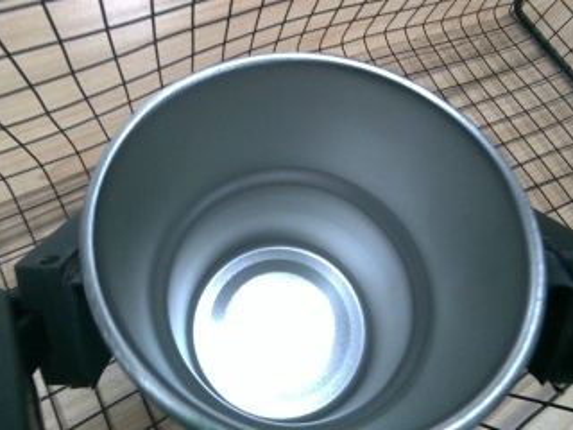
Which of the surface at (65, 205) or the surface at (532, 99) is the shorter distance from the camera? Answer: the surface at (65, 205)
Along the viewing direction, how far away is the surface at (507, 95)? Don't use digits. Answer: eight inches
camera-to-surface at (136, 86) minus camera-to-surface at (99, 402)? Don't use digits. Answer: two inches
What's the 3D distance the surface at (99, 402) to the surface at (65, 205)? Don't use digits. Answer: three inches
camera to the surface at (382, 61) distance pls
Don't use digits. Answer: eight inches
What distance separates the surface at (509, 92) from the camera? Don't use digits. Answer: eight inches
